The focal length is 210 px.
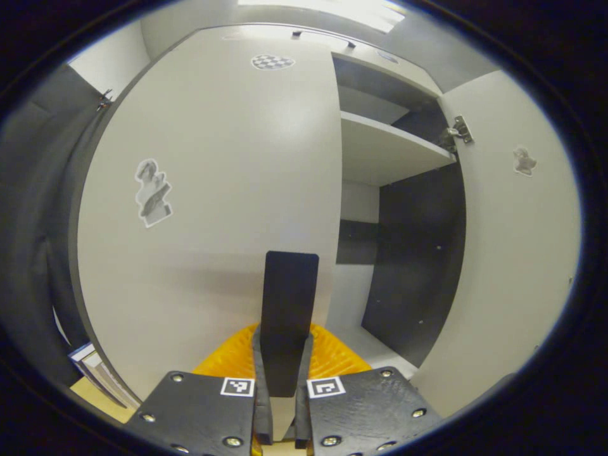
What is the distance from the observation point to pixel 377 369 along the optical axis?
6.5 centimetres

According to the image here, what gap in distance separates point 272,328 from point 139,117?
255 millimetres

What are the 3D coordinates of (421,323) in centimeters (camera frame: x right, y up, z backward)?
(23.6, -20.6, -30.3)

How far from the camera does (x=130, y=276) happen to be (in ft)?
0.401

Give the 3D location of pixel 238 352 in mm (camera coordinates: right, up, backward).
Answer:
(-34, -80, -90)

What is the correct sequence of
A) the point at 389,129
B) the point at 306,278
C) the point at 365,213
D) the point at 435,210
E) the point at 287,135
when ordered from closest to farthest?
1. the point at 306,278
2. the point at 287,135
3. the point at 389,129
4. the point at 435,210
5. the point at 365,213

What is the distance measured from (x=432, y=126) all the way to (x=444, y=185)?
0.451ft

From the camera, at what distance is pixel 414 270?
365 mm

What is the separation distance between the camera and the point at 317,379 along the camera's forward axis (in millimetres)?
62

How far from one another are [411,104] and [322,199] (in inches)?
14.85

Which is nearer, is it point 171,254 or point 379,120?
point 171,254

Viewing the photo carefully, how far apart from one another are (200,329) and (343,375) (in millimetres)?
130

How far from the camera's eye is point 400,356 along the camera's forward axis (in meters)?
0.324

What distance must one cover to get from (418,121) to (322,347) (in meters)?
0.473

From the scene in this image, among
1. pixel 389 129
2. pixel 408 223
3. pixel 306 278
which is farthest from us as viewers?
pixel 408 223

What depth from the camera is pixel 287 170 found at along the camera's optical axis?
161 mm

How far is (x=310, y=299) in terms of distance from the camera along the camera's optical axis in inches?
4.57

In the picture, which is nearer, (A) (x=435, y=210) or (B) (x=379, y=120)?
(A) (x=435, y=210)

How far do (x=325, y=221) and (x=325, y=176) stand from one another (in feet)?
0.145

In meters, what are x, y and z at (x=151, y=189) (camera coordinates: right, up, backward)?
(-0.126, 0.039, -0.132)

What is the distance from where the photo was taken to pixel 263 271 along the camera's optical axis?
0.151 metres

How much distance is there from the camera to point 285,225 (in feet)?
0.518

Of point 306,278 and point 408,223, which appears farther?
point 408,223
